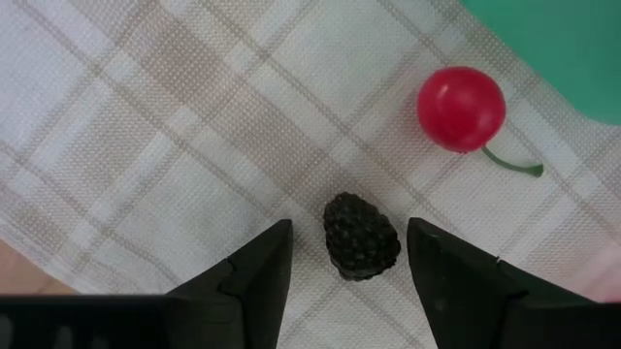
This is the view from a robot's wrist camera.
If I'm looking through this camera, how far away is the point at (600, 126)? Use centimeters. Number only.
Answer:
10.9
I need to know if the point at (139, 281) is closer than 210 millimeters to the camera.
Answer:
yes
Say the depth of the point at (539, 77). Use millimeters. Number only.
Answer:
106
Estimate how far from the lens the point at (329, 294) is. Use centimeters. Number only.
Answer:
11.2
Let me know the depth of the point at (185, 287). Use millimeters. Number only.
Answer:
63
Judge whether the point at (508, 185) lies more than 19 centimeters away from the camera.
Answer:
no
